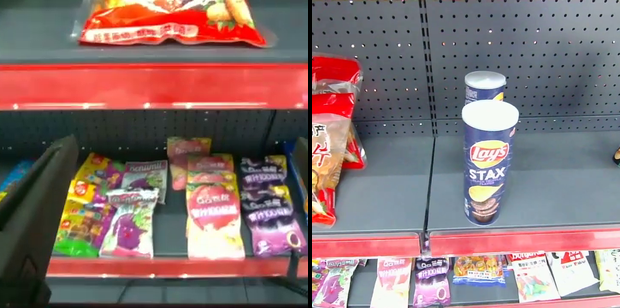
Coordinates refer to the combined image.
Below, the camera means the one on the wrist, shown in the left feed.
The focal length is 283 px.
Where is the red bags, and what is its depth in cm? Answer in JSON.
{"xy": [171, 21], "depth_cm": 25.7}
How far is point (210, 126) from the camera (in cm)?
67.9
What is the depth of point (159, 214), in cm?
60.9
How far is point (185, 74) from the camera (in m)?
0.244
